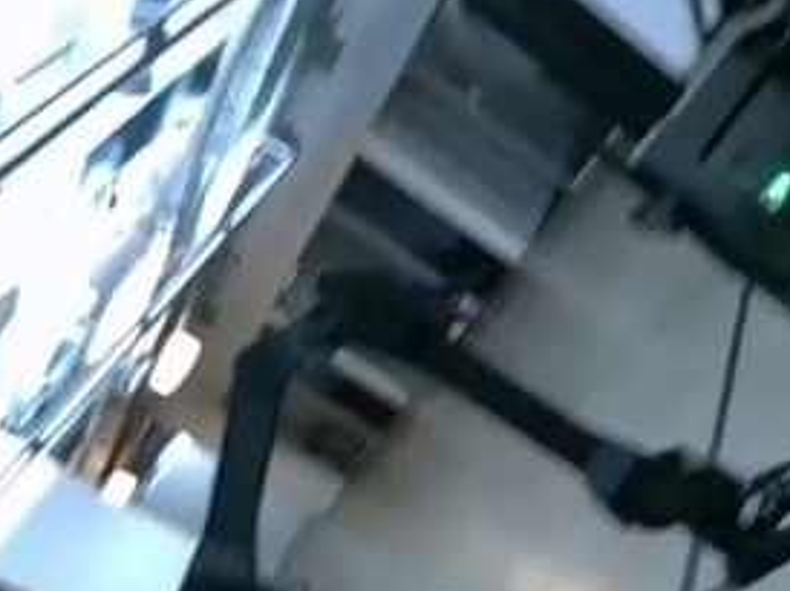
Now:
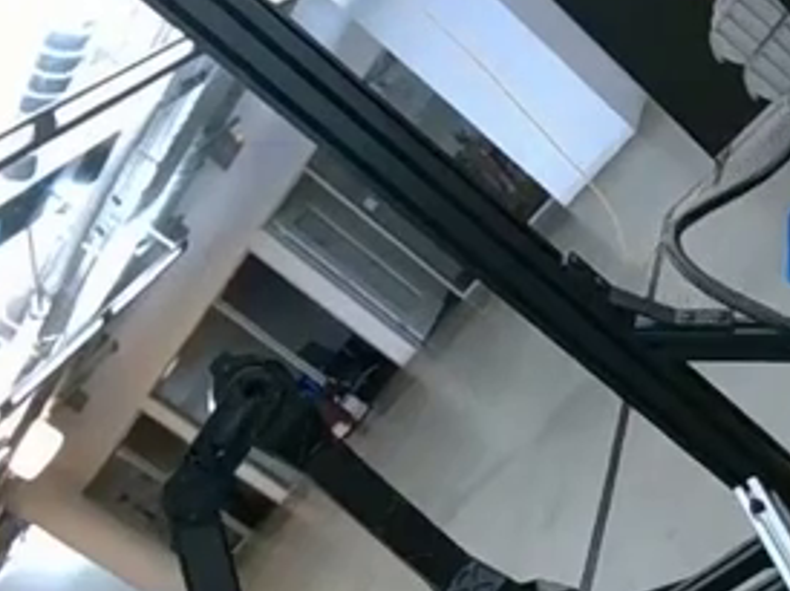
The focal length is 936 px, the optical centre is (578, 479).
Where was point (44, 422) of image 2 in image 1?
[180, 335]
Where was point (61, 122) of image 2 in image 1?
[171, 33]
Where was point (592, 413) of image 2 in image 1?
[711, 299]
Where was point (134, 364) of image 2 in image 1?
[256, 276]
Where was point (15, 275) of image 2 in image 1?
[141, 192]
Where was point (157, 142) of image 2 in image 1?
[262, 48]
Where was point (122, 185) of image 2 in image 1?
[233, 94]
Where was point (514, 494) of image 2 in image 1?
[634, 384]
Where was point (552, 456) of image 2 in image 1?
[670, 345]
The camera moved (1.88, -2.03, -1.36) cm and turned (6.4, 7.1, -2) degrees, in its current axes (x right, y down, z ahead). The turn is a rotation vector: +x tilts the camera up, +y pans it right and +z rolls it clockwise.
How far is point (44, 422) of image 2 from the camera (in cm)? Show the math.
Same point in image 1: (180, 335)
Lens distortion: small
Corrected for the turn = (180, 335) rotated by (-6.4, -7.1, 2) degrees = (44, 419)
Disparity in y = 419 - 422 = -3 px, too small to triangulate
Depth by eye ≈ 482.7 cm
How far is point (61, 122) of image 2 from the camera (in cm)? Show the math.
Same point in image 1: (171, 33)
Lens distortion: small
Corrected for the turn = (171, 33) rotated by (-6.4, -7.1, 2) degrees = (63, 117)
Disparity in y = 117 - 122 = -5 px, too small to triangulate
Depth by eye ≈ 355.7 cm
